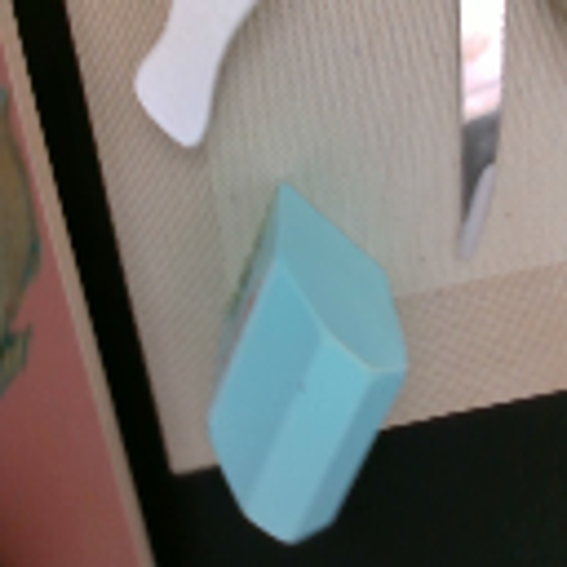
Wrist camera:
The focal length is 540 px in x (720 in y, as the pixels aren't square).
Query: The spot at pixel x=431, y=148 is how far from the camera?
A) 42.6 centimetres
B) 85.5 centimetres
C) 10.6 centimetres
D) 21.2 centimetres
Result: D
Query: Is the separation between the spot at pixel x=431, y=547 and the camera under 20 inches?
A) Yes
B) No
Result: A
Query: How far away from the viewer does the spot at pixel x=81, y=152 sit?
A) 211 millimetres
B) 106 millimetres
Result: A
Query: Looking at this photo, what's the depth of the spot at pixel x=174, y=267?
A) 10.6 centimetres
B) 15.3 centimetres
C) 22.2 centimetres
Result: C
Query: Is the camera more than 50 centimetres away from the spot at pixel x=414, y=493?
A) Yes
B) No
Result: B
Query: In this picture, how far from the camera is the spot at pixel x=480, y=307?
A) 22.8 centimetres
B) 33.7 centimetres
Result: A
